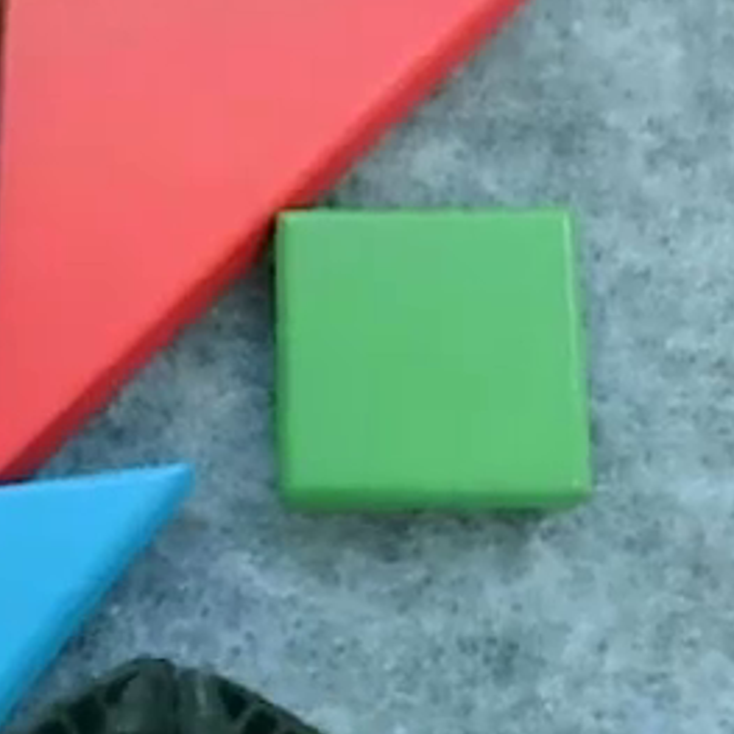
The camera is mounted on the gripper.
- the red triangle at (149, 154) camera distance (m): 0.152
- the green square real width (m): 0.035
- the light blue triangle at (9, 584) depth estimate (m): 0.139
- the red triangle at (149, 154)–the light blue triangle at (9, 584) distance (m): 0.054
